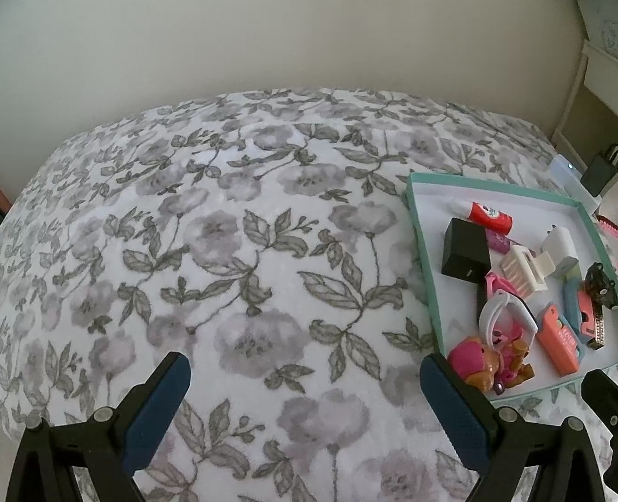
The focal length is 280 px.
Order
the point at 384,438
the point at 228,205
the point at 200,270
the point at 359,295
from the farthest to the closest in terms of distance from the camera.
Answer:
the point at 228,205 > the point at 200,270 > the point at 359,295 > the point at 384,438

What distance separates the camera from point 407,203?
29.6 centimetres

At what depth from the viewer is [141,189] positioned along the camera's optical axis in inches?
13.15

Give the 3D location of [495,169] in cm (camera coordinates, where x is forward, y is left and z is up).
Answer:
(33.2, -26.9, 12.4)

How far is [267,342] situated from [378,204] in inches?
7.19

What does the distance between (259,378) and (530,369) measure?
219 mm

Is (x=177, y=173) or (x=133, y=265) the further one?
(x=177, y=173)

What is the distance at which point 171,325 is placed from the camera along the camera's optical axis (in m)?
0.23

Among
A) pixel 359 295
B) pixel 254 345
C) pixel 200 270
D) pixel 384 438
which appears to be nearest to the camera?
pixel 384 438

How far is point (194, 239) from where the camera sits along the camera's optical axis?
28.2 cm

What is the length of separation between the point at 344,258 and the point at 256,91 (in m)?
0.42

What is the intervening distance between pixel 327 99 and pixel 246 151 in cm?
19.9

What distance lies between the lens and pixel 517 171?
32.9cm

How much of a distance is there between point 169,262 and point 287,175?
167mm

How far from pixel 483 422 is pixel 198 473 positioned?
20.3 centimetres

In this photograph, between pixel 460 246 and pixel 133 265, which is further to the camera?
pixel 133 265

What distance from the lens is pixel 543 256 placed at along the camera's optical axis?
0.21 metres

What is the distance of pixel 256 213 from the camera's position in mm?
297

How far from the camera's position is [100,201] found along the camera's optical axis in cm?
34.8

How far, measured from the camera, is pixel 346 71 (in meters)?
0.48

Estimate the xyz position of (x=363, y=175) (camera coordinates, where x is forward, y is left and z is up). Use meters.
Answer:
(0.321, -0.064, 0.090)

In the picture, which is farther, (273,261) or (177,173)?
(177,173)

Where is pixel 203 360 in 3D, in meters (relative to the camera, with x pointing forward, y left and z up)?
(0.208, 0.087, -0.089)
